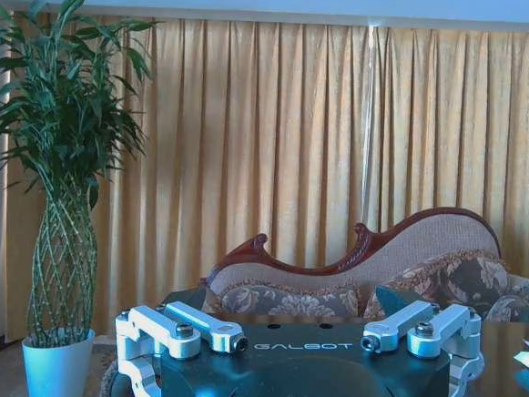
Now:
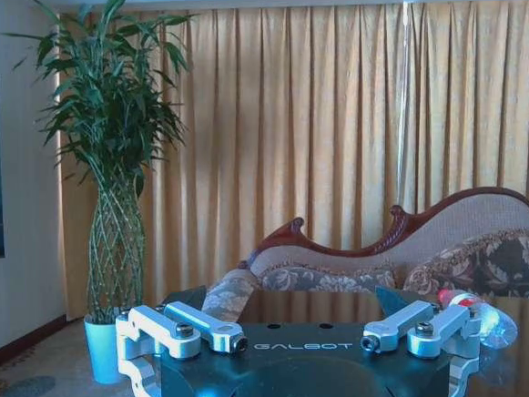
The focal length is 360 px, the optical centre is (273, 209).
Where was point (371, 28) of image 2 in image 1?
[338, 48]
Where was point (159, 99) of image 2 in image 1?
[119, 106]
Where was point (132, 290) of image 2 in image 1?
[80, 309]
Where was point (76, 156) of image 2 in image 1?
[23, 162]
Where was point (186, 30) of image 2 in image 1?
[151, 37]
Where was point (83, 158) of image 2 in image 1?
[30, 165]
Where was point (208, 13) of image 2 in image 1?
[175, 22]
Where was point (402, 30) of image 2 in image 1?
[368, 52]
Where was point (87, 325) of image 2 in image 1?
[26, 349]
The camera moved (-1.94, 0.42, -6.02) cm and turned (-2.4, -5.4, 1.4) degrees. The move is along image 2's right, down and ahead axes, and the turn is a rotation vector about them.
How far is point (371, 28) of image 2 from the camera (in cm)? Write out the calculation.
In image 1: (338, 48)
Lens distortion: small
Corrected for the turn = (338, 48) rotated by (2.4, 5.4, -1.4) degrees = (371, 24)
Disparity in y = 24 - 28 = -4 px, too small to triangulate
Estimated depth ~ 250.8 cm
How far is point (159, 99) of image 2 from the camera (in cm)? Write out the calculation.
In image 1: (119, 106)
Lens distortion: small
Corrected for the turn = (119, 106) rotated by (2.4, 5.4, -1.4) degrees = (154, 97)
Disparity in x = 154 - 159 = -5 px, too small to triangulate
Estimated depth ~ 263.0 cm
